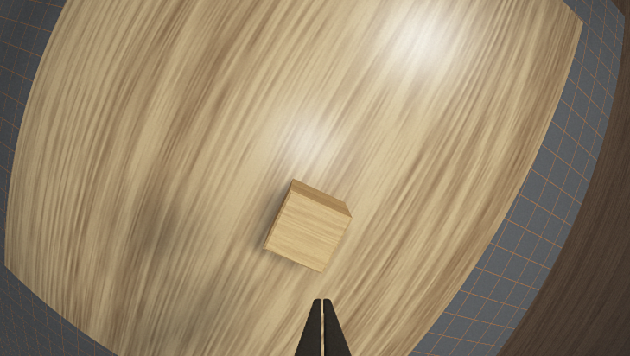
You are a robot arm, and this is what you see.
**Question:** In this picture, how far from the camera is the cube at x=308, y=226? (Unit: mm)
**Answer:** ~184 mm

**Question:** Say the depth of point x=75, y=97. (Unit: mm)
**Answer:** ~203 mm

**Question:** How far is point x=54, y=218 from me, looking through this camera? (Unit: mm)
**Answer:** ~221 mm

**Question:** For this image, determine the depth of point x=598, y=60. (Unit: mm)
**Answer:** ~208 mm

